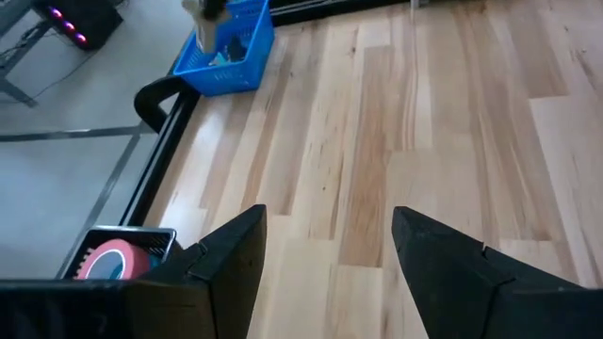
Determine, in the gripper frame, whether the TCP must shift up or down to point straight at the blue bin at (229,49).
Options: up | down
up
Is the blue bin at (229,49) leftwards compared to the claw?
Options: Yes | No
Yes
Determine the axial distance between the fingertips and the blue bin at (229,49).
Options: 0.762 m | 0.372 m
0.372 m
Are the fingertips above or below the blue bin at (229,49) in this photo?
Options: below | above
below
